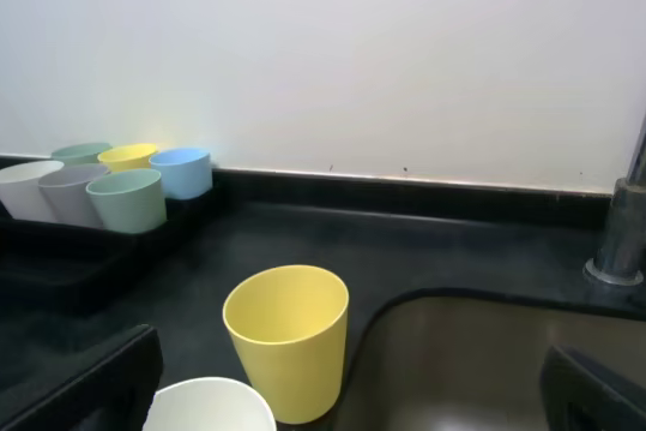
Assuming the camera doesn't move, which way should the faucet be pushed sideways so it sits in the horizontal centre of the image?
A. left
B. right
A
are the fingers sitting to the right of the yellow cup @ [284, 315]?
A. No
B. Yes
B
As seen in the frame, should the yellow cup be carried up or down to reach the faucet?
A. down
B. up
B
